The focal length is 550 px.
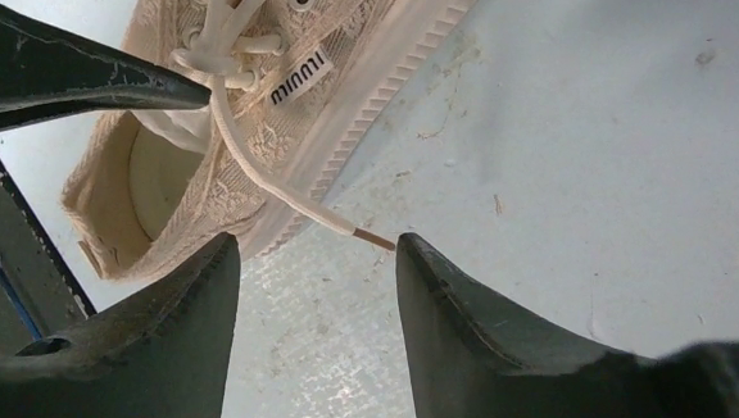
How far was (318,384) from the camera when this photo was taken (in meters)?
0.268

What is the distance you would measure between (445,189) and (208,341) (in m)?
0.127

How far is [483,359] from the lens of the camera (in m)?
0.073

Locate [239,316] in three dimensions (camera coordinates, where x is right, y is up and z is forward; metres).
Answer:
(-0.066, -0.054, 0.278)

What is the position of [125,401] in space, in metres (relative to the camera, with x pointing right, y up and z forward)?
(-0.029, -0.023, 0.063)

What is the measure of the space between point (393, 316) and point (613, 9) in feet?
0.464

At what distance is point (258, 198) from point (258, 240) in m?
0.024

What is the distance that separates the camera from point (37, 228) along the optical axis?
331 millimetres

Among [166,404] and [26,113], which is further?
[26,113]

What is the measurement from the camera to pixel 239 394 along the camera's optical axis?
11.56 inches

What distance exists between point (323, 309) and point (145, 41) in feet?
0.463

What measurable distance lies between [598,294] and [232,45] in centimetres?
14.9

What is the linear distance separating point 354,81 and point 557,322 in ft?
0.386

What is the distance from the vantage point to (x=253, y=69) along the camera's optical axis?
163mm

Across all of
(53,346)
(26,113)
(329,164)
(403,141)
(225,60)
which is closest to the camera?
(53,346)

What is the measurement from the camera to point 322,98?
164mm

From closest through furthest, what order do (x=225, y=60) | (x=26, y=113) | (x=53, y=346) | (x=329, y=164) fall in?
1. (x=53, y=346)
2. (x=26, y=113)
3. (x=225, y=60)
4. (x=329, y=164)

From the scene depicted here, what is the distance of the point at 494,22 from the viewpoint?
7.43 inches

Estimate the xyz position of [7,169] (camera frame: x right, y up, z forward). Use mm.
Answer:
(-232, 25, 330)

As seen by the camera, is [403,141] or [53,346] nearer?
[53,346]

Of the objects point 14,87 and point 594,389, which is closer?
point 594,389

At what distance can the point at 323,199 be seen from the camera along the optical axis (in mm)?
237

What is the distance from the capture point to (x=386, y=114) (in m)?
0.214
